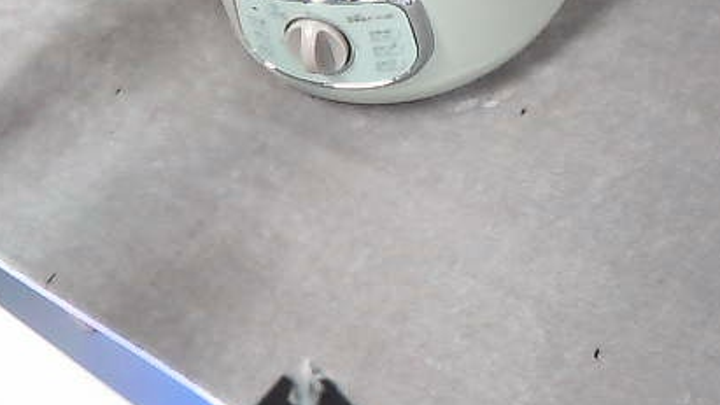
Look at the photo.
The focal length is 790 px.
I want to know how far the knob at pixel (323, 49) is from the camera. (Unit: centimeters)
The knob at pixel (323, 49) has a depth from the camera of 44.6 centimeters.
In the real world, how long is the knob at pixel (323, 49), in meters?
At its longest, the knob at pixel (323, 49) measures roughly 0.038 meters.
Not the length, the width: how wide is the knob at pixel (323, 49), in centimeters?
The real-world width of the knob at pixel (323, 49) is close to 2.7 centimeters.
